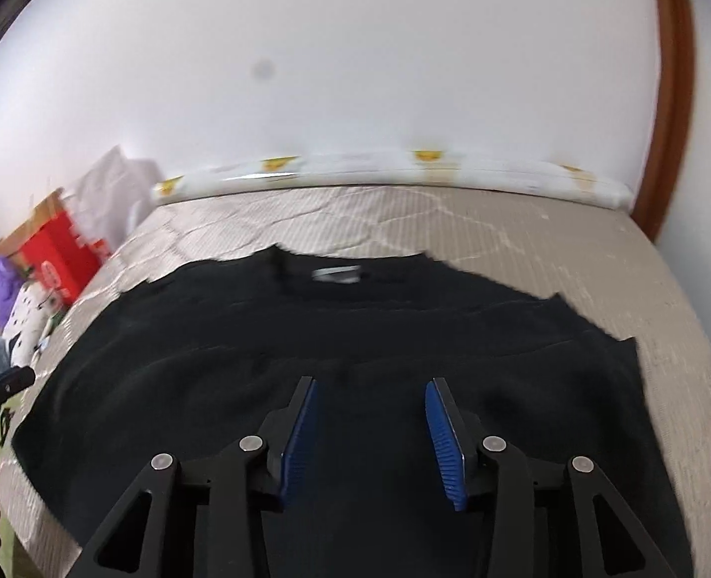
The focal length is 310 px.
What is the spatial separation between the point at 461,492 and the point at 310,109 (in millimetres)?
507

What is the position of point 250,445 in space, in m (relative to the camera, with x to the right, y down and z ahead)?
(-0.029, 0.042, 0.073)

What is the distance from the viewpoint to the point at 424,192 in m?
0.433

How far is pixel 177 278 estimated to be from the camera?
1.118ft

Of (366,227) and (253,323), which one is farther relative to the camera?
(366,227)

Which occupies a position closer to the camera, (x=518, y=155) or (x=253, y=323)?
(x=253, y=323)

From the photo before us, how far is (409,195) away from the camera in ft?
1.412

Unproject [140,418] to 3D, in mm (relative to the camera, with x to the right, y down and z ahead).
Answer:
(-167, 95, 182)

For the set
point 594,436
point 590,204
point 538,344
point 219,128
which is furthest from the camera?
point 219,128

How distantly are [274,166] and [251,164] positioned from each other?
5.8 centimetres

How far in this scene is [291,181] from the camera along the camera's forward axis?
46.4 cm

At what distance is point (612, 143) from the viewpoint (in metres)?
0.349

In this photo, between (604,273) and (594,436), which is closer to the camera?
(594,436)

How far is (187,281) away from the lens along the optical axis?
0.335 m

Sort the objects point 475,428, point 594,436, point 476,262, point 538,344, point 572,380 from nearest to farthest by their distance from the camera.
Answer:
point 475,428, point 594,436, point 572,380, point 538,344, point 476,262

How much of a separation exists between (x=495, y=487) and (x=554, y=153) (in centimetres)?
52.3

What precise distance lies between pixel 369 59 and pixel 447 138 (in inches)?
6.77

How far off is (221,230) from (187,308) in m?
0.166

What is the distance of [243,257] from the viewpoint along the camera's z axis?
1.219ft

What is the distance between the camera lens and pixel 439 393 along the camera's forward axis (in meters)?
0.105

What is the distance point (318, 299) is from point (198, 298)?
140 millimetres

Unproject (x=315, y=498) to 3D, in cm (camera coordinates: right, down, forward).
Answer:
(-2.3, 11.0, 13.8)

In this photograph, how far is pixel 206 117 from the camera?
45.0 cm
